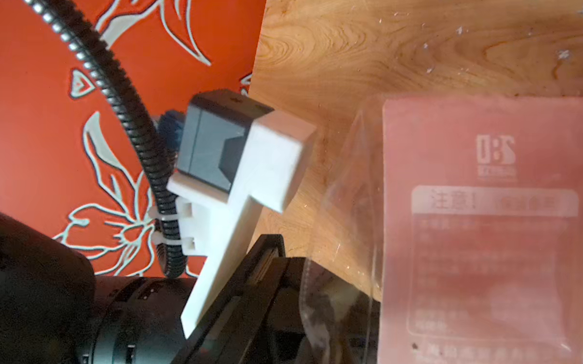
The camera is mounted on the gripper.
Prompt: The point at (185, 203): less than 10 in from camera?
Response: Yes.

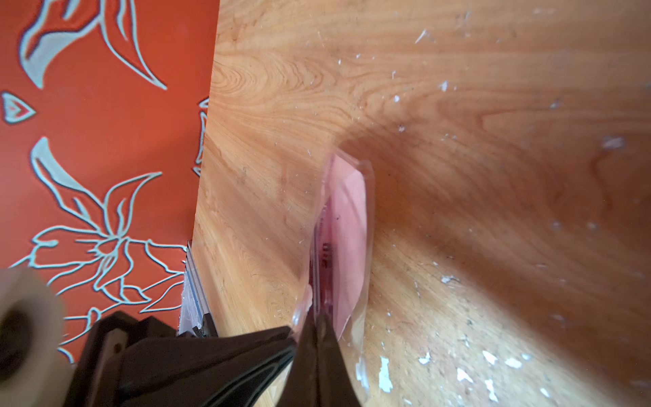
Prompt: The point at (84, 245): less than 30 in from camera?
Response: Yes.

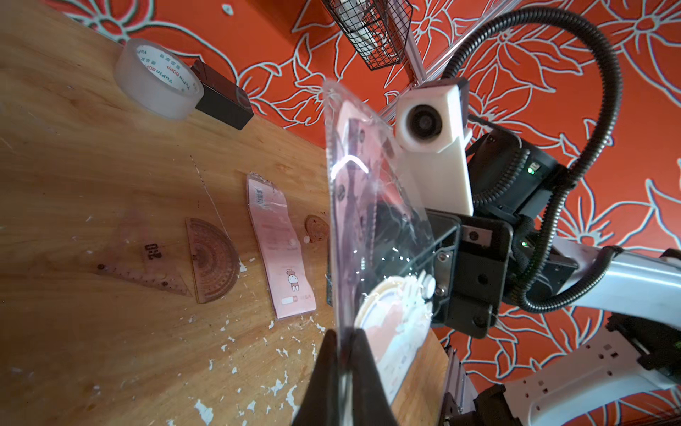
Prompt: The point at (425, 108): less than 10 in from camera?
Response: Yes.

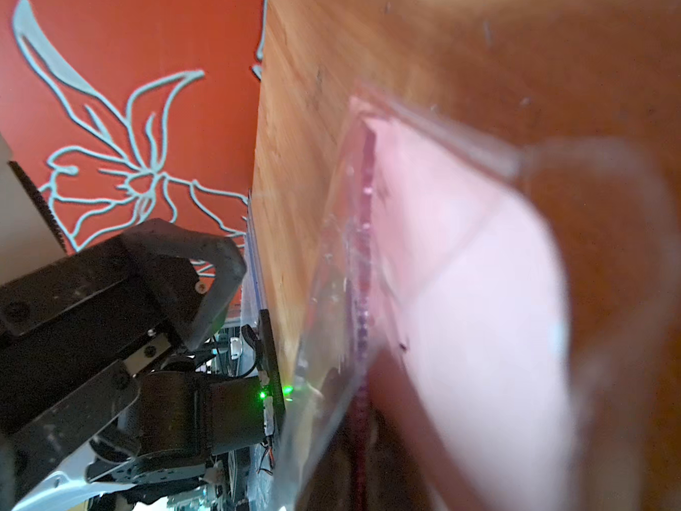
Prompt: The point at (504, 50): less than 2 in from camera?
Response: No.

